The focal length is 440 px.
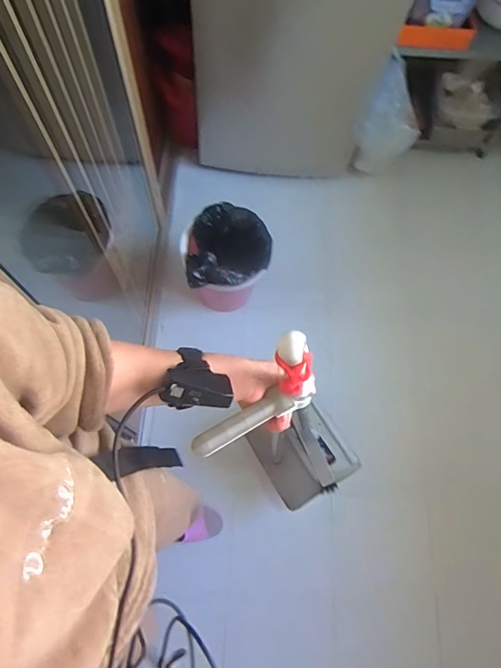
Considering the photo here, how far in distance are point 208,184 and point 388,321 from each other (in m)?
0.898

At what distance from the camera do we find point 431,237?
1681 millimetres

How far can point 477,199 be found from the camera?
1640 mm

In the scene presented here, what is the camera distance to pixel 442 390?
1.827 metres

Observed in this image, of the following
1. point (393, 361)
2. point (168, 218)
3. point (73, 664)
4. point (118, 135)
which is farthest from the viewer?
point (393, 361)

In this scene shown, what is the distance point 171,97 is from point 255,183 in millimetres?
391

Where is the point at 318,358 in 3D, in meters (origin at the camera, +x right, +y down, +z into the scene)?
(0.281, 0.103, 1.842)

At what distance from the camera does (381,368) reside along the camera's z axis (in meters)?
1.872

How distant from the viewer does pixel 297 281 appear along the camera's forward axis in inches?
67.32

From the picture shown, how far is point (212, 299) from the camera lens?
59.93 inches

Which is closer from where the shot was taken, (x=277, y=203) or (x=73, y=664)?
(x=73, y=664)

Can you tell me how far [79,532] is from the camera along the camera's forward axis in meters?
0.300

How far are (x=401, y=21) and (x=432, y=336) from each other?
111.2cm

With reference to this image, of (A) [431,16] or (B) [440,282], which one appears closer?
(A) [431,16]

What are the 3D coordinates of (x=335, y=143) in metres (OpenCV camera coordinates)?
(0.296, -0.668, 1.547)

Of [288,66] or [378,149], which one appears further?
[378,149]

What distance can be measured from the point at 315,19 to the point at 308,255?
753mm

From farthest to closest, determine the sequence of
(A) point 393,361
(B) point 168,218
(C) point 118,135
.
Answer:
(A) point 393,361, (C) point 118,135, (B) point 168,218

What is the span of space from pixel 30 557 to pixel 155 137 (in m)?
1.575

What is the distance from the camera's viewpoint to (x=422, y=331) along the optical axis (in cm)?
181.5

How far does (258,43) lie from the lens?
1.201m

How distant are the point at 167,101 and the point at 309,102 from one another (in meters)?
0.469

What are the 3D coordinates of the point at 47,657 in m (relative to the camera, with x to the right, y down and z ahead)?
(-0.139, 0.222, 0.303)
